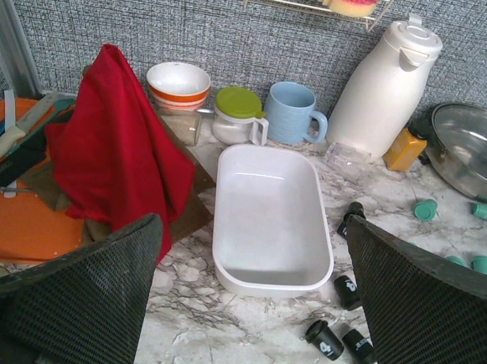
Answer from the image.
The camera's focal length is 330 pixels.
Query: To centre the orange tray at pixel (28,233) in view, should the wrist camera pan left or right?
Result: Left.
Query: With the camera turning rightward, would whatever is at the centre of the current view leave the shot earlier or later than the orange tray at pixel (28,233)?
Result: Later.
